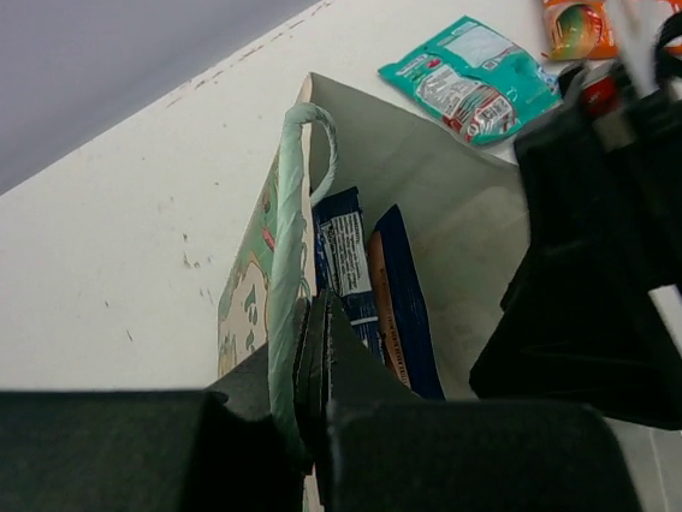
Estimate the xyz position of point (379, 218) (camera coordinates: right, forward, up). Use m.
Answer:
(0.022, 0.273, 0.022)

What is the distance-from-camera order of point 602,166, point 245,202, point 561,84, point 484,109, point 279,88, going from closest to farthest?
point 602,166, point 561,84, point 484,109, point 245,202, point 279,88

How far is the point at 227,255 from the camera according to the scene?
1.622ft

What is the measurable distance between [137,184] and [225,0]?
261 millimetres

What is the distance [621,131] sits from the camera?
118 mm

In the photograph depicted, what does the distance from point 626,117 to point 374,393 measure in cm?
9.4

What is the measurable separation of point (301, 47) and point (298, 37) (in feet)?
0.059

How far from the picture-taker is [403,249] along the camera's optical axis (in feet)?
0.884

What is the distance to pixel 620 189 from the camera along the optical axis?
0.119m

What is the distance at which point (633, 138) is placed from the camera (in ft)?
0.386

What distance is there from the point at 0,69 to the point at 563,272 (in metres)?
0.614

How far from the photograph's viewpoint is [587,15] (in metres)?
0.497

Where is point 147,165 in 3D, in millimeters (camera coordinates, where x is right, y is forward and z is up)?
(-232, 559, 109)

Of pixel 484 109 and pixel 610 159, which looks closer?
pixel 610 159

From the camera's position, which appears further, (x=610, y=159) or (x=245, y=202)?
(x=245, y=202)

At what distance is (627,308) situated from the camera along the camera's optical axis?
0.132 meters

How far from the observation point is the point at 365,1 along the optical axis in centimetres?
60.5

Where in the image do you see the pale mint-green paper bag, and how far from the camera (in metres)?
(432, 178), 0.256 metres
